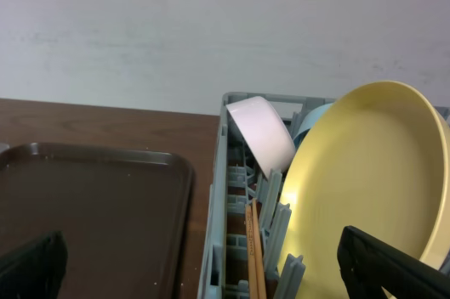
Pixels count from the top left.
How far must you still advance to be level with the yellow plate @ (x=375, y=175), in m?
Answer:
approx. 0.119 m
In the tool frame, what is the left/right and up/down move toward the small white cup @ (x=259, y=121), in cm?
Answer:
7.2 cm right, then 3.2 cm down
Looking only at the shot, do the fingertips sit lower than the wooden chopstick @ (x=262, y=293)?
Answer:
no
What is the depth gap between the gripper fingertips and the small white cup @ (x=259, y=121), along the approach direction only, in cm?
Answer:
approx. 24.0 cm
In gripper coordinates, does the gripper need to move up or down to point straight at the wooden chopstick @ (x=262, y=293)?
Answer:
down
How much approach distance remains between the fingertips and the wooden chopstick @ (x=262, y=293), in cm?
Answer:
approx. 9.4 cm
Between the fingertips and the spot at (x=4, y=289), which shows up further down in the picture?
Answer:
the spot at (x=4, y=289)
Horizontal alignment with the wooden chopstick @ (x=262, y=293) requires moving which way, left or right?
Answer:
right
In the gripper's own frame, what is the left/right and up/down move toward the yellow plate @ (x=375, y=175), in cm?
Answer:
14.1 cm right, then 3.6 cm down
